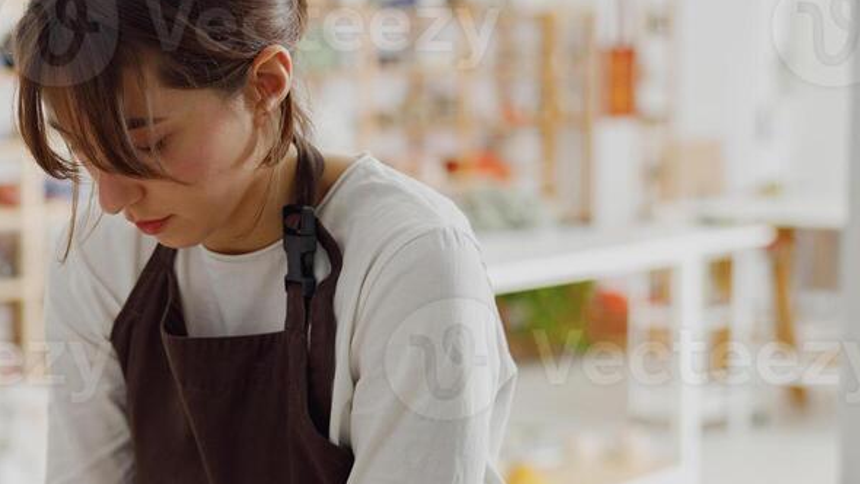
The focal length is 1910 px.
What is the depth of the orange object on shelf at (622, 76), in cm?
1018.0
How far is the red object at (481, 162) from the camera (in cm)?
971.1
